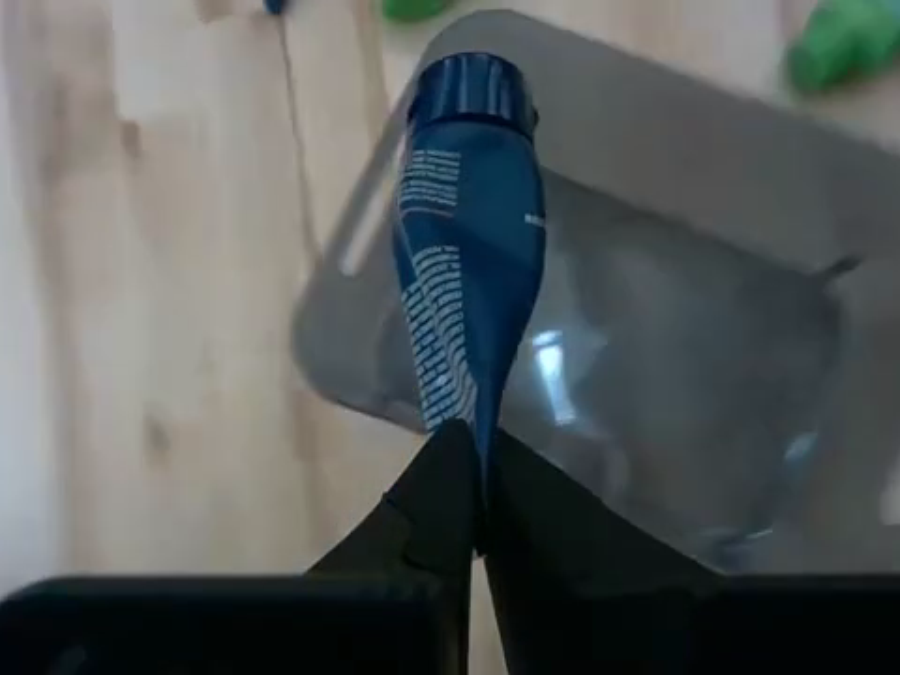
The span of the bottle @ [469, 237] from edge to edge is 0.028 meters.
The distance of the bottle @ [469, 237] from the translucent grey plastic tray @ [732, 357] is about 0.184 meters.
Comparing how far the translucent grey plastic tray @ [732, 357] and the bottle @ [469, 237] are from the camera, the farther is the translucent grey plastic tray.
